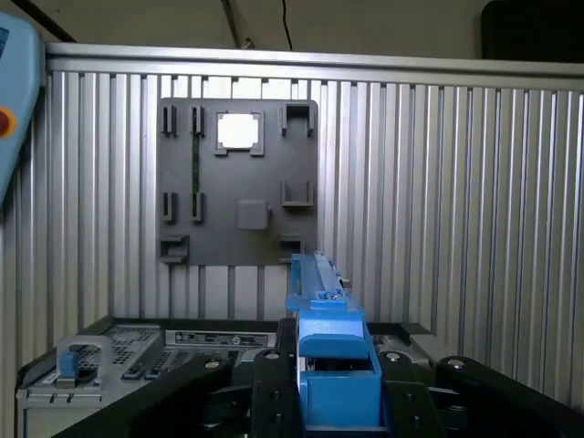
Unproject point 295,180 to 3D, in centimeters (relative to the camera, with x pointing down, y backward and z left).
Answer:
(-5.4, -47.3, -0.2)

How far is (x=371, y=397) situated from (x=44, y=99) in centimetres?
54.9

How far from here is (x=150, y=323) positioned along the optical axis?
46.9cm

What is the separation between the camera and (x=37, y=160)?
0.466 meters

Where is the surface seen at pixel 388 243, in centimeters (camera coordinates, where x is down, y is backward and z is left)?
(3.0, -48.8, -12.9)

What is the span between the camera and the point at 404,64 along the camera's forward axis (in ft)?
1.583

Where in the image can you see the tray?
(237, 196)

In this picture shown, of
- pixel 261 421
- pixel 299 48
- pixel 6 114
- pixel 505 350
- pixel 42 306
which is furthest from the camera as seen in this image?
pixel 299 48

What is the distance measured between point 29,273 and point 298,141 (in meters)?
0.398

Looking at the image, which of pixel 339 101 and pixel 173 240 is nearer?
pixel 173 240

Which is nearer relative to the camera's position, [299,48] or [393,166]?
[393,166]

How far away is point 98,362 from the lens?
348mm

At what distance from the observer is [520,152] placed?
0.493 metres

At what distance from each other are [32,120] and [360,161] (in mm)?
437

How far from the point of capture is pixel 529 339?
1.649 ft

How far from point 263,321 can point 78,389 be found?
0.217 m

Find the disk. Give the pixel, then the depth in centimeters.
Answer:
[330, 351], 9.9 centimeters

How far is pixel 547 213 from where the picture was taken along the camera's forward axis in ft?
1.633

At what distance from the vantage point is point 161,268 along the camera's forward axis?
1.563 ft
